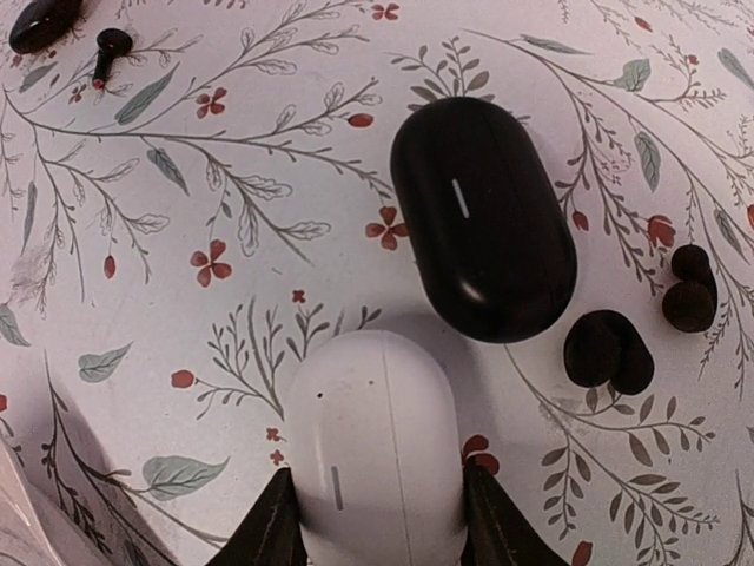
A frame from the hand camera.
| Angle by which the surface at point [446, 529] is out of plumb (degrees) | 57° |
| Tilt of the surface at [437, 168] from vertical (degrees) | 72° |
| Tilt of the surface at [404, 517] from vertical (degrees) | 82° |
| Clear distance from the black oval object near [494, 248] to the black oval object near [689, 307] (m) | 0.034 m |
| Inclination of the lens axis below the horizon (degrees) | 77° |
